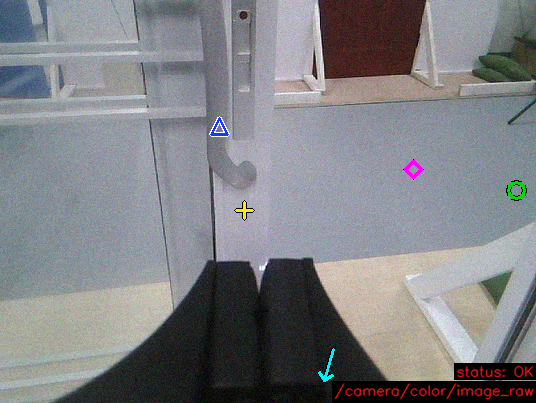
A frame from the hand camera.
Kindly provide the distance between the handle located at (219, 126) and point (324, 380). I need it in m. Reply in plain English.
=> Somewhere around 0.39 metres.
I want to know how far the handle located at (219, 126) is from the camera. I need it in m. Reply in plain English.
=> 0.44 metres, roughly.
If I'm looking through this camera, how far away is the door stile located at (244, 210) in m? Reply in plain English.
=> 0.57 metres or so.
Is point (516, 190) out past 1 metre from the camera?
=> Yes.
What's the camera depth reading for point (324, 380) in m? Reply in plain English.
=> 0.07 metres, roughly.
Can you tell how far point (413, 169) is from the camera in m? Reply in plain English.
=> Around 2.11 metres.
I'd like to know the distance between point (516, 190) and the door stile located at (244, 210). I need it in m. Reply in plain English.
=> About 1.83 metres.
